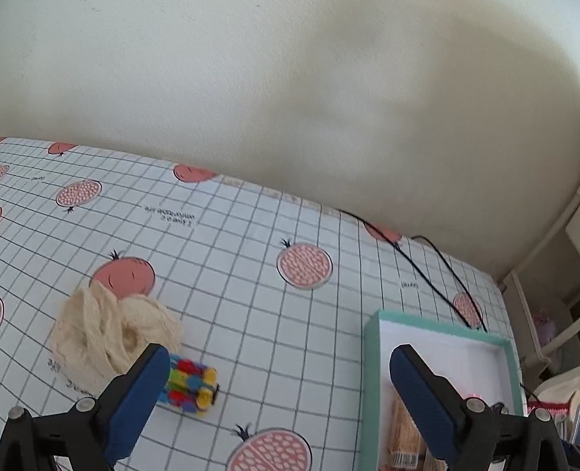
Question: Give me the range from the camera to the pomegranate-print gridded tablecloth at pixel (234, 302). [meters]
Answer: 0.255

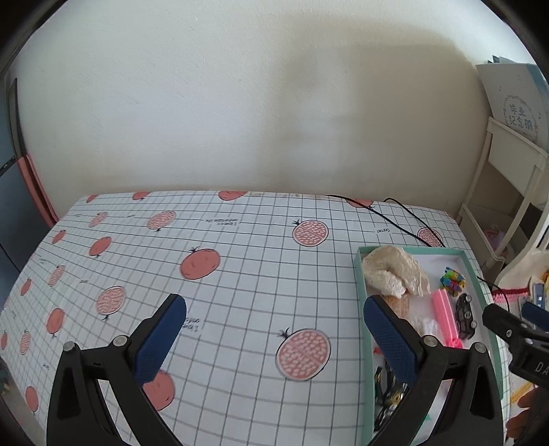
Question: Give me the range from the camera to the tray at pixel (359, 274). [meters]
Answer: 0.284

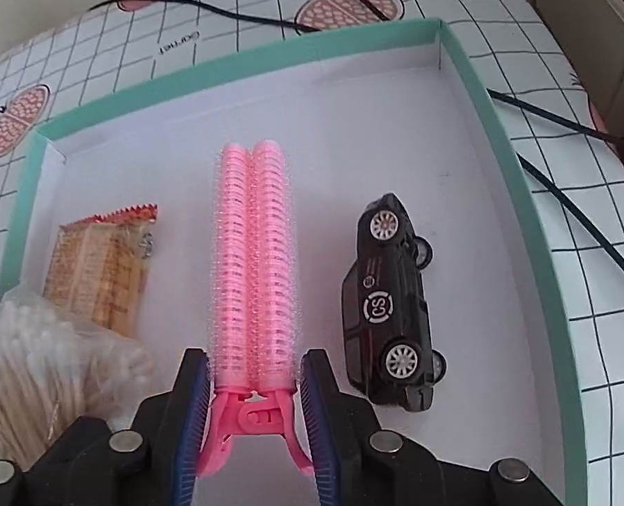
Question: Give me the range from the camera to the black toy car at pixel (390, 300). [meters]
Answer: 0.129

